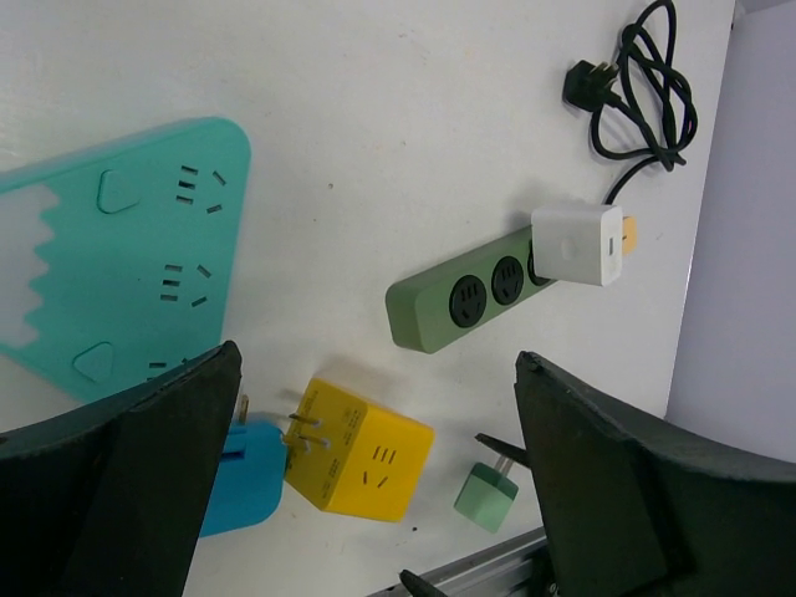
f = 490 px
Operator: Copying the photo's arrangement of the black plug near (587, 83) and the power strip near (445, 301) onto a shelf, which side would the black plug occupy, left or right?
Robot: Right.
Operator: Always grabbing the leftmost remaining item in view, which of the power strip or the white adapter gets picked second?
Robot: The white adapter.
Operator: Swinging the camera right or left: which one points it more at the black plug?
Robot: Right.
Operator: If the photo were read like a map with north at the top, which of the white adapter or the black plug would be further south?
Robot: The white adapter.
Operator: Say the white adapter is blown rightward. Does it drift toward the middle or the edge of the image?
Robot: The edge.
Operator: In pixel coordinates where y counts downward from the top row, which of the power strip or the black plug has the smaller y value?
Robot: The black plug.
